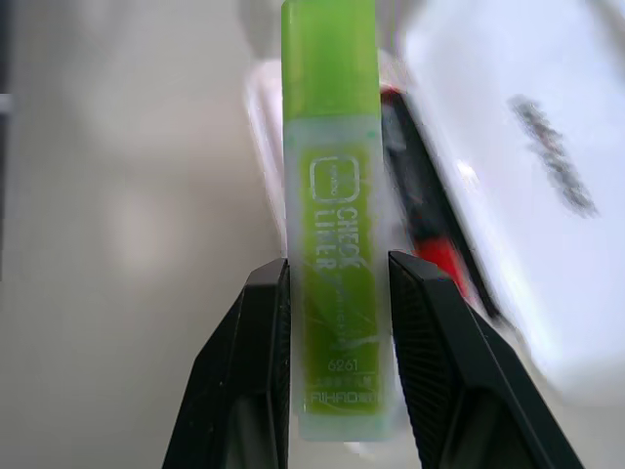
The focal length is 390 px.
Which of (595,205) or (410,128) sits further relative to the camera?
(410,128)

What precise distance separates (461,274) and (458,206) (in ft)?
0.125

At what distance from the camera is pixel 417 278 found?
7.6 cm

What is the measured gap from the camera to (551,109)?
16.3 cm

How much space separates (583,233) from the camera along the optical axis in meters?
0.159

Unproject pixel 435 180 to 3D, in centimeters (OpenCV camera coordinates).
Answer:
(6.7, -2.9, 20.5)

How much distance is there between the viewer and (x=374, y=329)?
87mm

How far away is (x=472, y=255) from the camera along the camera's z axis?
197 mm

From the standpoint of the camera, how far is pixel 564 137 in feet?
0.525

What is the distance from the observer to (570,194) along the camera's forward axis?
6.34 inches

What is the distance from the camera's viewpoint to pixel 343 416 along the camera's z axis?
9.0 centimetres

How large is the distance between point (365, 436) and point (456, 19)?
0.202 m

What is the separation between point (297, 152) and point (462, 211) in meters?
0.142

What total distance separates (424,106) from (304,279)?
16.7 centimetres

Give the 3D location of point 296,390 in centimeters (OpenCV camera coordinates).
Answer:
(-0.3, 3.7, 9.1)

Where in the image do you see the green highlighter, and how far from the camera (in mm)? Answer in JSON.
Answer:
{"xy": [332, 224], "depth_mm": 88}

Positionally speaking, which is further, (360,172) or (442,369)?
(360,172)

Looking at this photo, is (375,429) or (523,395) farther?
(375,429)
